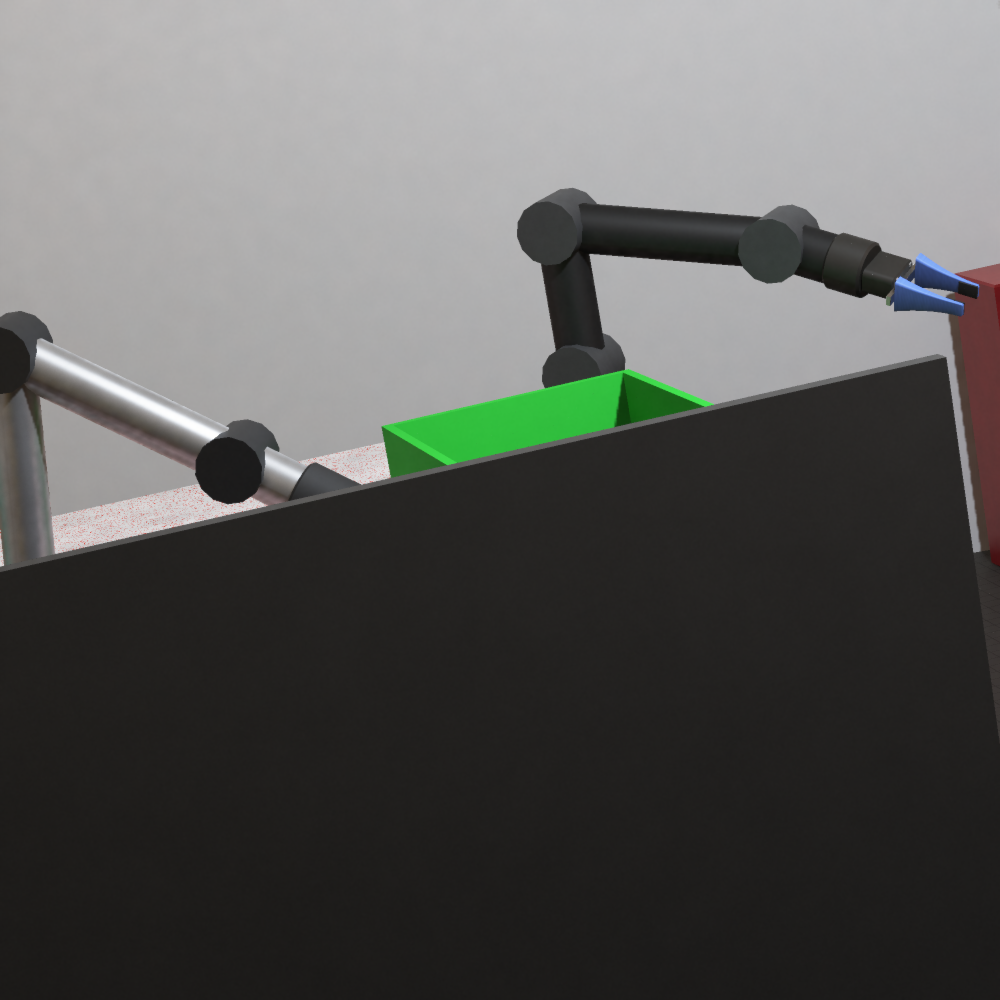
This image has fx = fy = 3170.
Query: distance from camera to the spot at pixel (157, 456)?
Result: 5.89 m.
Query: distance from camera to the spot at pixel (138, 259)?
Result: 5.80 m.
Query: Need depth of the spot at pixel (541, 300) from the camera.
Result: 5.84 m.
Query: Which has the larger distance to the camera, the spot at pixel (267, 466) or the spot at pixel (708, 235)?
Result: The spot at pixel (708, 235).
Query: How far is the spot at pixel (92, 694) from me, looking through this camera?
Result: 2.68 m.
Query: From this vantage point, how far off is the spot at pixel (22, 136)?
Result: 5.75 m.
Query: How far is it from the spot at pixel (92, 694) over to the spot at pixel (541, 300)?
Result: 3.23 m.
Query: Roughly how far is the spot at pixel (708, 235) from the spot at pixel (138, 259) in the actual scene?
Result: 2.30 m.
